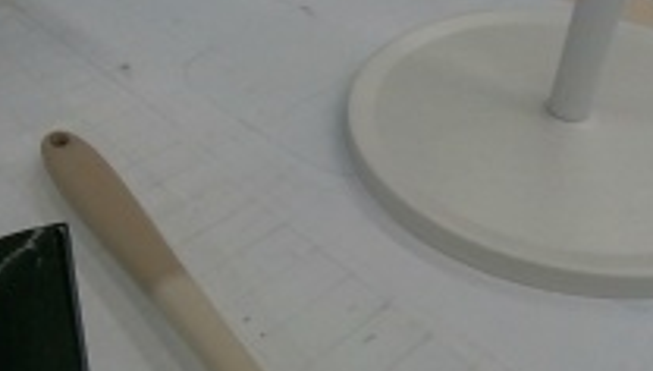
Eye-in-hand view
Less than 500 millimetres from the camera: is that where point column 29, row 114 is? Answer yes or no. yes
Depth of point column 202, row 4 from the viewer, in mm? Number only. 437
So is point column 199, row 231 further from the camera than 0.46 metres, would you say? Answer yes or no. no
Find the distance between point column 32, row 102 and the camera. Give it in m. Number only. 0.354
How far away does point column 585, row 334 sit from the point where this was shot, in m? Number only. 0.236
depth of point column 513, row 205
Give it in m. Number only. 0.271
